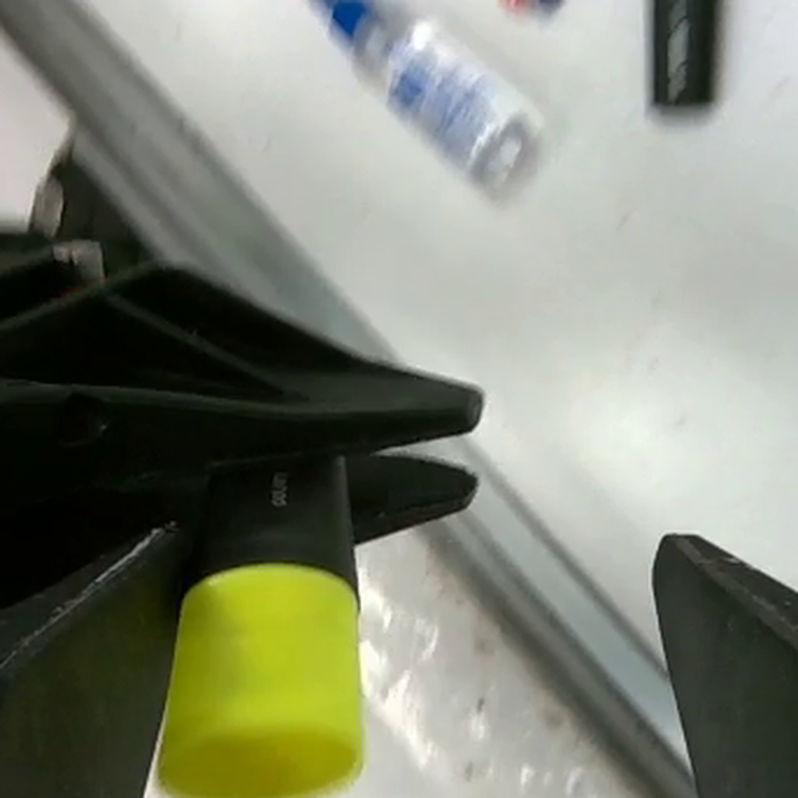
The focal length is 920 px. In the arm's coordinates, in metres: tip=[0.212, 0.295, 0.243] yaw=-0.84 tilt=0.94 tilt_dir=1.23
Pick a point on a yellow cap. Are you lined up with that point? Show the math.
Yellow cap: pixel (264, 731)
Spot straight below the gripper: (773, 439)
Error right in the image: about 0.003 m
Error up in the image: about -0.016 m
Image right, in the arm's axes = (cos(yaw), sin(yaw)) = (cos(-0.84), sin(-0.84)) = (0.667, -0.745)
Image up, in the arm's axes = (-sin(yaw), cos(yaw)) = (0.745, 0.667)
Move = error right * image right + error up * image up = 0.003 * (0.667, -0.745) + (-0.016) * (0.745, 0.667) = (-0.010, -0.013) m
Goal = tip + move = (0.212, 0.295) + (-0.010, -0.013) = (0.202, 0.282) m
Length of the move = sqrt((-0.010)^2 + (-0.013)^2) = 0.016 m
Lined up (within 0.02 m)? 0.016 < 0.02, so yes
